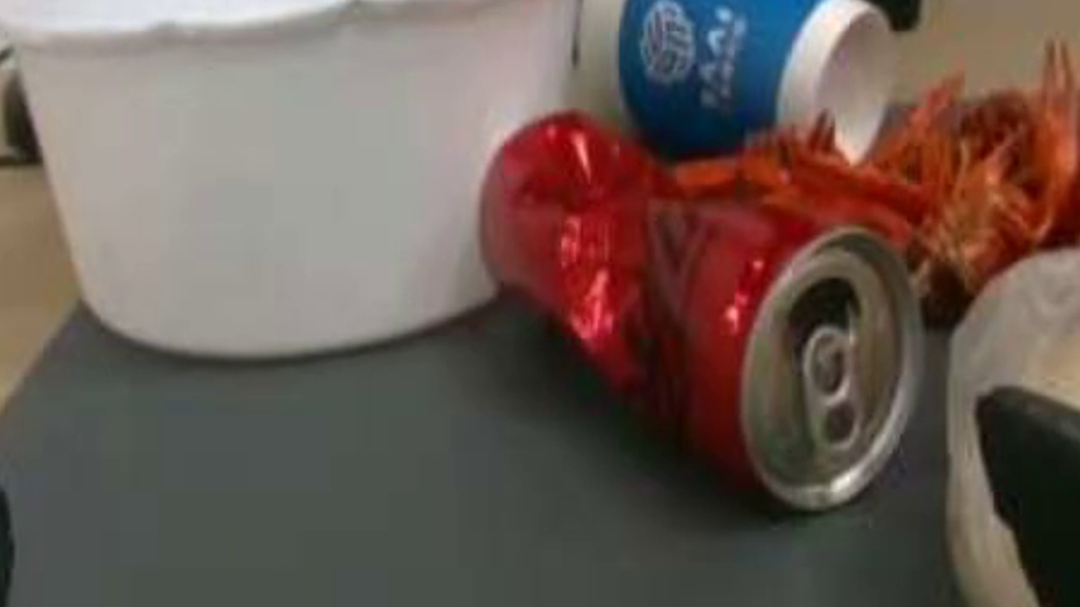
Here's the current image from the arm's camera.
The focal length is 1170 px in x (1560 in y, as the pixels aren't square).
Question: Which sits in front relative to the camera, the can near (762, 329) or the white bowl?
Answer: the can

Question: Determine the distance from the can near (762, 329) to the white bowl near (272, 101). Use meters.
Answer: ~0.153 metres

